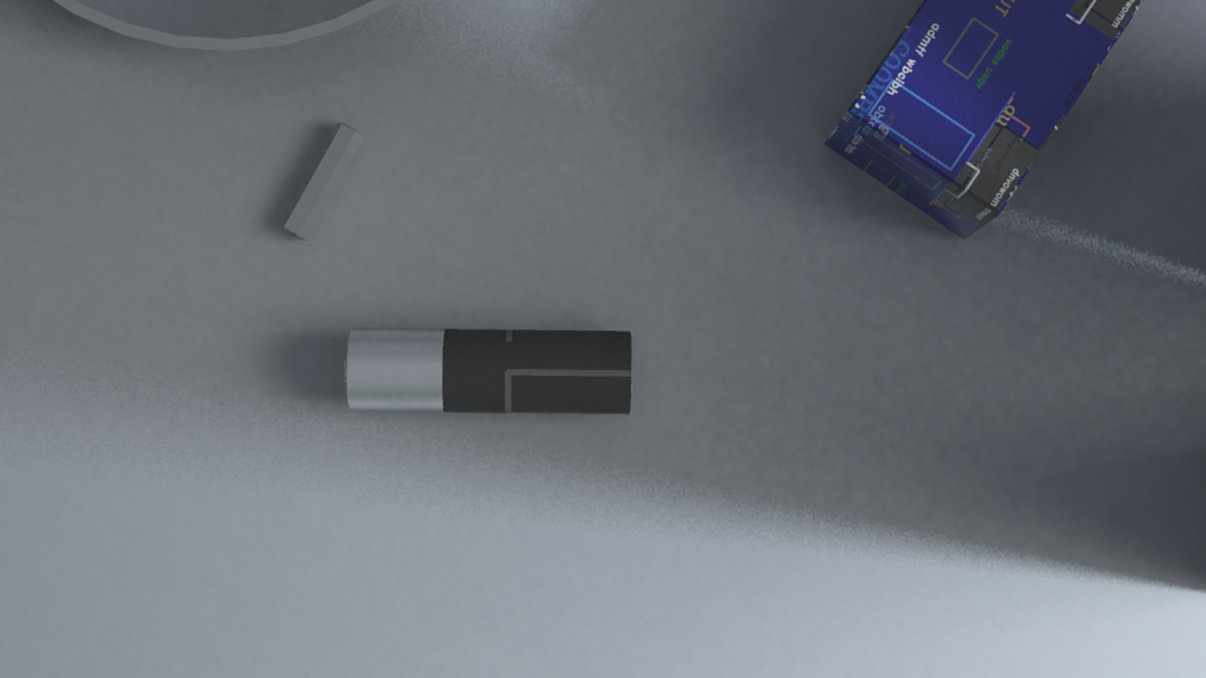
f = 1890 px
- For this image, determine the depth of the battery near (489, 371). Measure in cm.
- 46.3 centimeters
- Give me the depth of the spot at (529, 388). Measure in cm.
- 46.4 centimeters
- what depth is the spot at (394, 77) at
Measure in cm.
- 49.1 centimeters
- What's the camera's distance to the spot at (933, 427) in cm?
- 48.5 centimeters
- Checking: how far is the spot at (819, 234) from my camera right now in cm?
- 49.0 centimeters
- How far is the spot at (1116, 31) from where the picture was taken in cm?
- 45.6 centimeters
- what's the real distance the battery near (489, 371) to the spot at (953, 504)
Measure in cm.
- 12.4 centimeters
- Can you tell if the spot at (958, 191) is more than 20 centimeters away from the camera? (Y/N)
- Y
